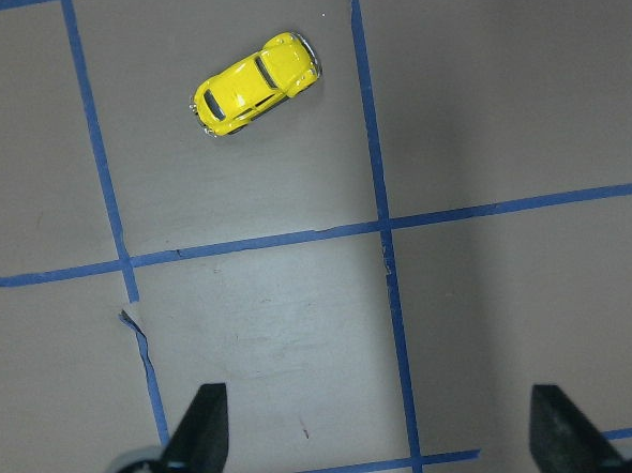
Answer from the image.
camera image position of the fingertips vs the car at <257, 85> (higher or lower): lower
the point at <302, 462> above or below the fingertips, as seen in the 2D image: below
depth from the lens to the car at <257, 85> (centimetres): 39.6
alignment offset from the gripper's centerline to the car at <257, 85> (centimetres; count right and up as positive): (-7.8, 13.6)
